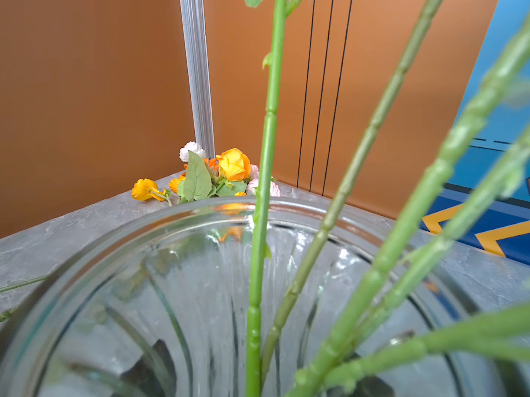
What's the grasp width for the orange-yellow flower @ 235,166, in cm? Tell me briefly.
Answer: Side to side, the width of the orange-yellow flower @ 235,166 is about 5.9 cm.
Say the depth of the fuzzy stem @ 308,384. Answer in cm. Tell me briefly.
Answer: From the lens, the fuzzy stem @ 308,384 is about 6.6 cm away.
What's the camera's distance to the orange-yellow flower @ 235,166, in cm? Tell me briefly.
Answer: Seen from the camera, the orange-yellow flower @ 235,166 lies at a depth of 47.0 cm.
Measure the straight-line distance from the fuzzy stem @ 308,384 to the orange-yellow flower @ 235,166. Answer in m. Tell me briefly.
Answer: The 3D distance between the fuzzy stem @ 308,384 and the orange-yellow flower @ 235,166 comes to 0.425 m.
